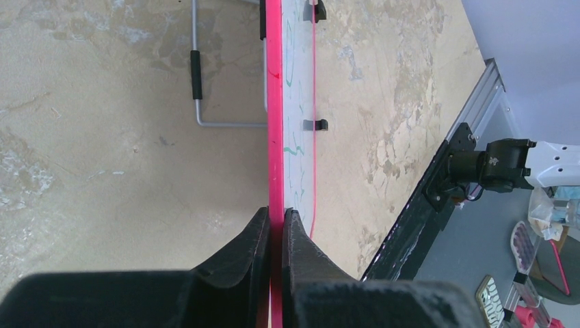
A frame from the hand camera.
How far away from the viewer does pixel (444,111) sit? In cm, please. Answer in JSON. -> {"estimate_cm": 60.0}
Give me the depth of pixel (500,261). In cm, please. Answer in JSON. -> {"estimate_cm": 75.7}
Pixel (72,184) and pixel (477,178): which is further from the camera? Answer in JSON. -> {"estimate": "pixel (477,178)"}
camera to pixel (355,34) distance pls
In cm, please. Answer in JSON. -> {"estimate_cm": 45.6}
